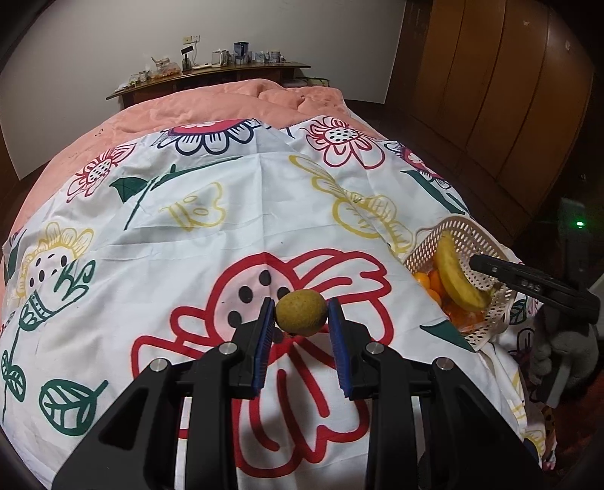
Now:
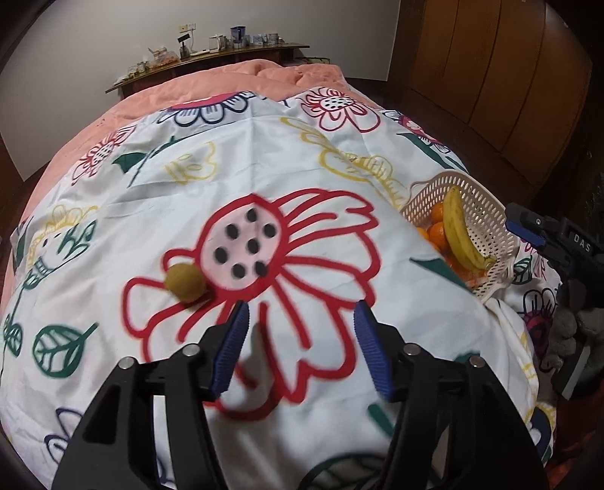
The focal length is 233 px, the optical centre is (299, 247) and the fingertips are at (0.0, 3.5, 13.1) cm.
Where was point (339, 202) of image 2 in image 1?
[353, 265]
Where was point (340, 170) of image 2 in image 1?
[354, 225]
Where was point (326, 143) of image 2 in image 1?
[336, 190]
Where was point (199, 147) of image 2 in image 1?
[205, 189]
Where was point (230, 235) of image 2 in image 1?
[244, 298]
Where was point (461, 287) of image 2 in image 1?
[464, 347]
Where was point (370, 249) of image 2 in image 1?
[384, 317]
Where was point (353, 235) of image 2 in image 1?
[368, 301]
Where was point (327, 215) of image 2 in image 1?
[342, 280]
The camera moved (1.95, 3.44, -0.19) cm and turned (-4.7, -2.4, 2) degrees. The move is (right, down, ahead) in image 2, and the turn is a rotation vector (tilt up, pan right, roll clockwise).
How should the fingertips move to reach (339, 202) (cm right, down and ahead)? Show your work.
Same point in image 1: (353, 265)
Lens distortion: small
With the camera's turn undone = (353, 265) rotated by (4.7, 2.4, -2) degrees = (364, 244)
Disparity in y = 244 - 202 = 42 px
Pixels from centre = 244 - 247 = -3 px
Depth = (focal length · move down - pixels from centre · move ahead) / disparity = (233 · 3.44 - (-3) · (-0.19)) / 42 = (801.52 - 0.57) / 42 = 800.95 / 42 = 19.1 cm
Right of the camera = (x - centre x) · depth / focal length = (339 - 299) · 19.1 / 233 = 3.3 cm
Down from the camera = (y - centre y) · depth / focal length = (202 - 247) · 19.1 / 233 = -3.7 cm
Offset = (right, down, depth) - fingertips = (3.3, -3.7, 19.1) - (0.0, 3.5, 13.1) = (3.3, -7.2, 6.0) cm
Between the fingers? no
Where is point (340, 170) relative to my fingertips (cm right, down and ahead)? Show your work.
Same point in image 1: (354, 225)
Lens distortion: too large to triangulate
Depth by eye ≈ 21.1 cm
Right of the camera ≈ 3.9 cm
Down from the camera ≈ -7.4 cm
Offset = (right, down, depth) - fingertips = (3.9, -7.4, 21.1) - (0.0, 3.5, 13.1) = (3.9, -10.9, 8.0) cm
Between the fingers? no
